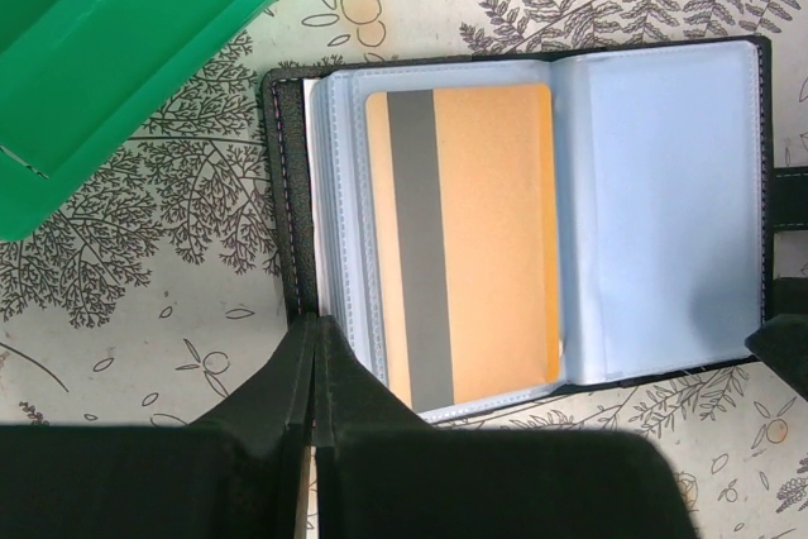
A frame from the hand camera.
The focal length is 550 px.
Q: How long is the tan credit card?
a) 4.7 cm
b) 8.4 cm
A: b) 8.4 cm
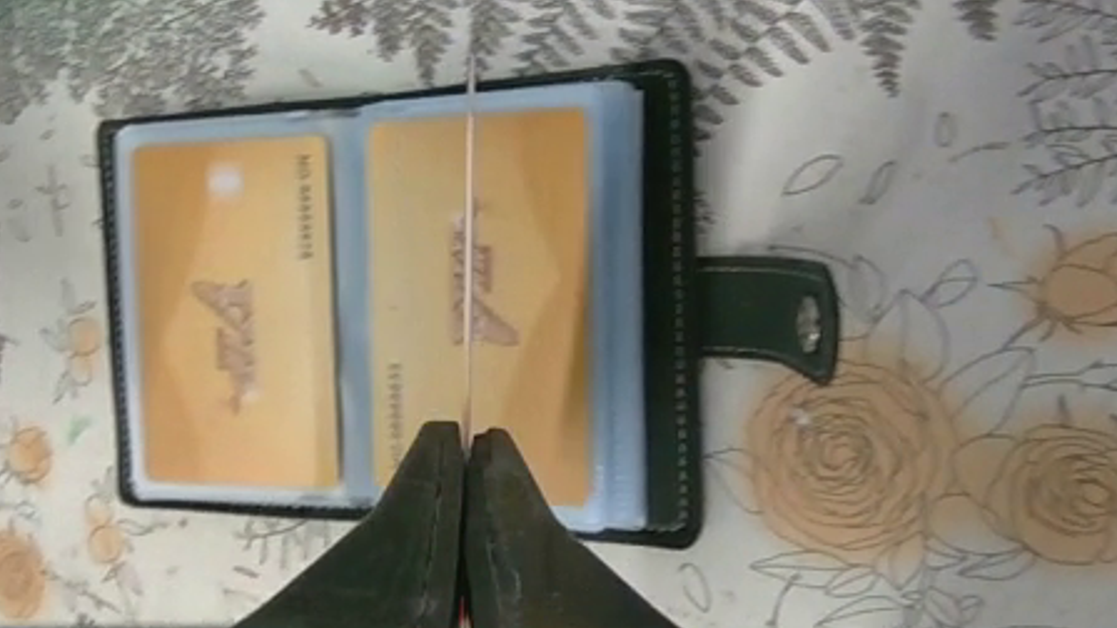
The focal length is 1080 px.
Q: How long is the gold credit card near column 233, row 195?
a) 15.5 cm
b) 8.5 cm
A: b) 8.5 cm
